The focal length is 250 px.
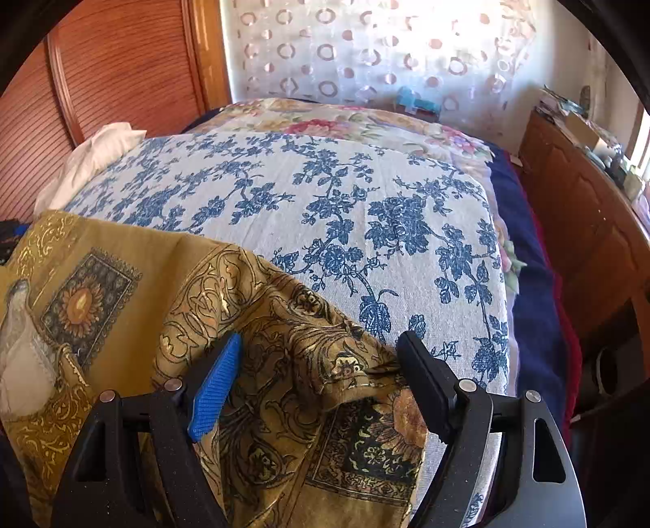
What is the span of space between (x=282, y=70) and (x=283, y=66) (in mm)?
39

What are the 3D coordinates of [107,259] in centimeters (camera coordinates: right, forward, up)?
(-16.9, 14.7, 0.8)

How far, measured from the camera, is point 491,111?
120.1 cm

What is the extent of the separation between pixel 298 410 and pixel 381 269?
3.60 inches

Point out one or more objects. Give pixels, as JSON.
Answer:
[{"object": "wooden cabinet", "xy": [576, 227]}]

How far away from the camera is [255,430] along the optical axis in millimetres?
87

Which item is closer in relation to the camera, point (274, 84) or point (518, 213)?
point (518, 213)

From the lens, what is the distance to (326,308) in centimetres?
11.1

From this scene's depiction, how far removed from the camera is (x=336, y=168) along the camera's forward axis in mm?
213

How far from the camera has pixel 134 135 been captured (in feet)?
0.959

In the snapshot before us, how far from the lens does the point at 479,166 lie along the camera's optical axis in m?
0.759

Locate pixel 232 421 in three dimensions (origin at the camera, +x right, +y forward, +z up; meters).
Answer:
(-0.037, 0.090, -0.066)

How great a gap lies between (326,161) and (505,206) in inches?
27.72

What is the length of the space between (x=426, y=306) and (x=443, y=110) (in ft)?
6.252

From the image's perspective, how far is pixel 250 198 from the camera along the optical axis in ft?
0.622

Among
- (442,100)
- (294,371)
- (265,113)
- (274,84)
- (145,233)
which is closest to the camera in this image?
(294,371)

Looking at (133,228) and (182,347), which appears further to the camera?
(133,228)

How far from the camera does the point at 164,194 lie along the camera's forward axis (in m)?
0.205
